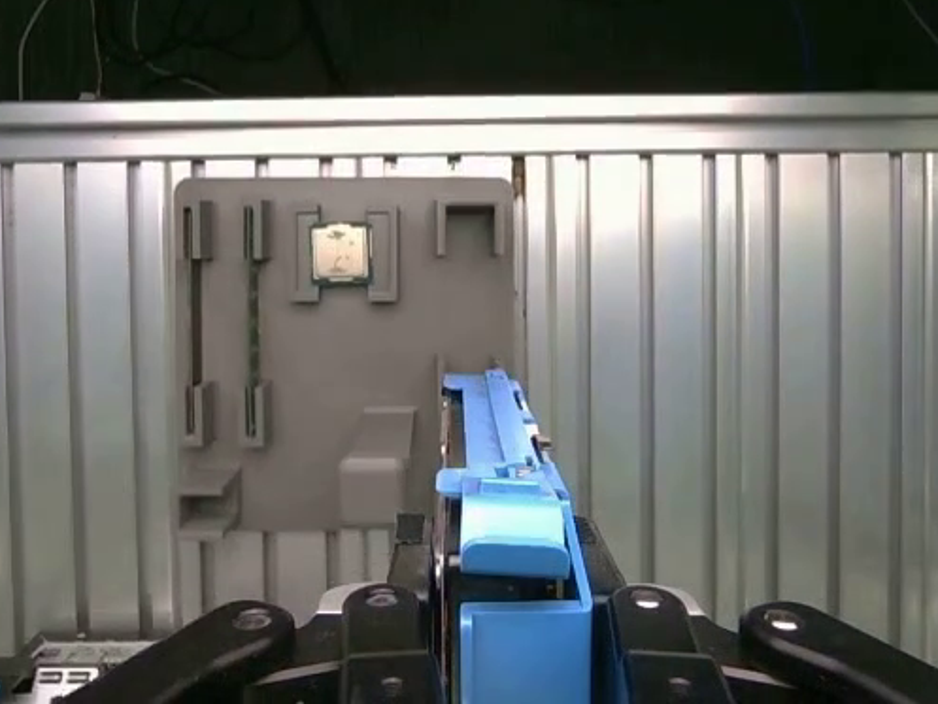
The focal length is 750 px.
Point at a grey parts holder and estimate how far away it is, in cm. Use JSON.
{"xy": [331, 297], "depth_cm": 45.7}
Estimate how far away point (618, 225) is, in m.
0.47
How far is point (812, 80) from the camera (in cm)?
130.8
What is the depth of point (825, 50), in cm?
130.6
